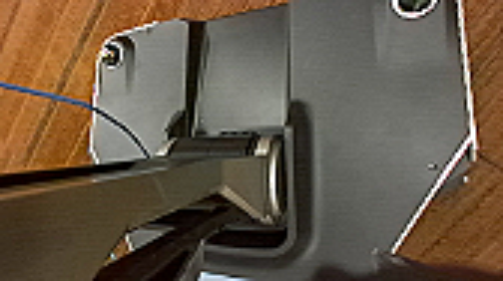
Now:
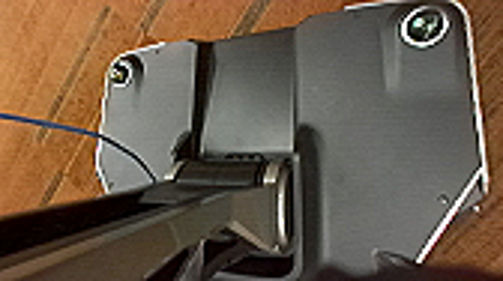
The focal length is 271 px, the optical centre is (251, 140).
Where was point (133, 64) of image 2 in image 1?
[124, 44]
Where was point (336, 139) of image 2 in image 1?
[328, 112]
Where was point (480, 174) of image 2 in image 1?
[468, 144]
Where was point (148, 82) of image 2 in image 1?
[139, 62]
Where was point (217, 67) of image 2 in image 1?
[210, 45]
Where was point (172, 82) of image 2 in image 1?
[164, 61]
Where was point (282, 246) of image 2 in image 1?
[275, 217]
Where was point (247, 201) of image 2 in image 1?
[237, 168]
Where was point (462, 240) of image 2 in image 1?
[453, 215]
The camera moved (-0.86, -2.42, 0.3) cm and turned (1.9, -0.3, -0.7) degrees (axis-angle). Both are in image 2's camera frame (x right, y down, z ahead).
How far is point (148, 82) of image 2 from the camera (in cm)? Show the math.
Match in image 1: (139, 62)
Lens distortion: small
Without the rotation = (139, 62) rotated by (-1.9, 0.3, 0.7) degrees = (143, 70)
Disparity in y = 70 − 82 = -12 px
Pixels from centre = 70 − 140 = -70 px
Depth = (focal length × move down − pixels from centre × move ahead) / disparity = (271 × (-2.42) − (-70) × 0.3) / (-12) = (-655.82 − (-21)) / (-12) = -634.82 / (-12) = 52.9 cm
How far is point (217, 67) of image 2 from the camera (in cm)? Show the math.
Match in image 1: (210, 45)
Lens distortion: small
Without the rotation = (210, 45) rotated by (-1.9, 0.3, 0.7) degrees = (213, 55)
Disparity in y = 55 − 67 = -12 px
Pixels from centre = 55 − 140 = -85 px
Depth = (focal length × move down − pixels from centre × move ahead) / disparity = (271 × (-2.42) − (-85) × 0.3) / (-12) = (-655.82 − (-25.5)) / (-12) = -630.32 / (-12) = 52.5 cm
